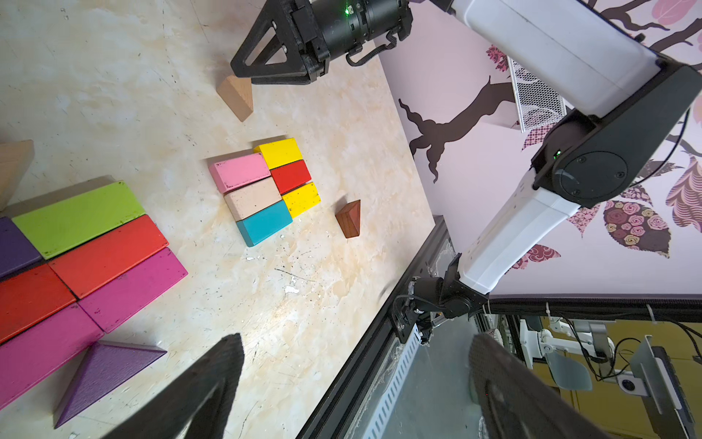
tool tip to the green block at [64, 224], in tool frame
Measure in inches. It needs 7.8 inches left, 0.2 inches up and 3.2 inches forward.
distance left right from fingers to the purple triangle at [113, 361], in inches? Looks like 6.2 inches left.
In the direction the gripper is pointing, how far off is the purple triangle at [113, 361], in inches? Approx. 1.6 inches.
Still short of the magenta block at [118, 299] after the jaws advance 6.4 inches straight ahead? Nope.
do i go right to grab the magenta block at [118, 299]? Nope.
Going by the picture from the wrist, should the gripper shift up or shift down to point at the purple triangle at [113, 361]? The gripper should go down.
